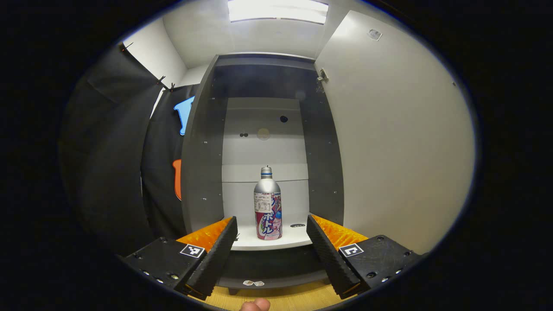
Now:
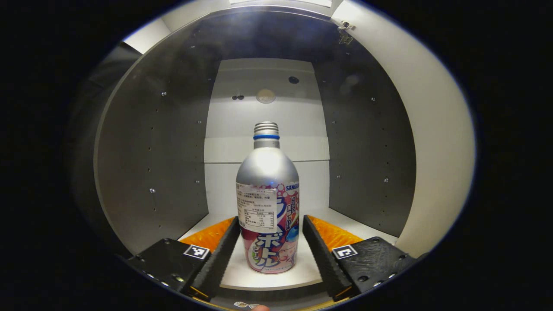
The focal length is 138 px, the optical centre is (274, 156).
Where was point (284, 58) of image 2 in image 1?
[277, 97]
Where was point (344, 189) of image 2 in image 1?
[317, 198]
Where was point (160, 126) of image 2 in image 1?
[203, 162]
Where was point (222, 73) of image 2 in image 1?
[230, 111]
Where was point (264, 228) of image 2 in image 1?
[266, 210]
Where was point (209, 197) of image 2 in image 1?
[225, 205]
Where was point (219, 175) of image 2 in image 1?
[231, 190]
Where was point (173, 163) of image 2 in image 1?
[209, 183]
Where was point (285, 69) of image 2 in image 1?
[278, 109]
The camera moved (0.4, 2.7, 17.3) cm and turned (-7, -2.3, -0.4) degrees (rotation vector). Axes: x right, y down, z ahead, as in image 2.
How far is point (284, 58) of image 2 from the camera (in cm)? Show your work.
Match in image 1: (277, 97)
Lens distortion: too large to triangulate
Depth ~ 39.4 cm
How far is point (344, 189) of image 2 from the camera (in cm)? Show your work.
Match in image 1: (317, 198)
Lens distortion: too large to triangulate
Depth ~ 28.6 cm
